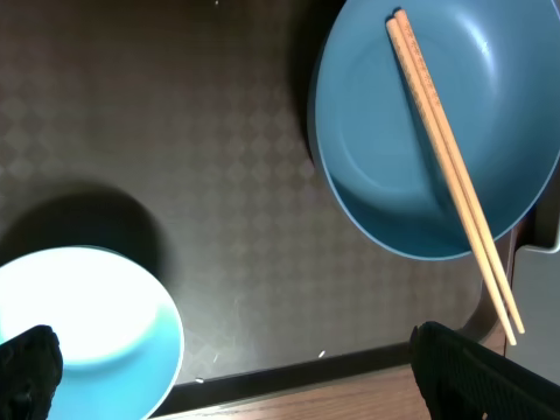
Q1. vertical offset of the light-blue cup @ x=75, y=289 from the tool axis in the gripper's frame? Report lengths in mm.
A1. It's 79mm down in the gripper's frame.

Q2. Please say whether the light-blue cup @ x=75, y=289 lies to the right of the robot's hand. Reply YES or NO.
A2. NO.

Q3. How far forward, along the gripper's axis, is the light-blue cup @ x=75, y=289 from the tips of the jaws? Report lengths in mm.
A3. Roughly 123mm ahead of the tips.

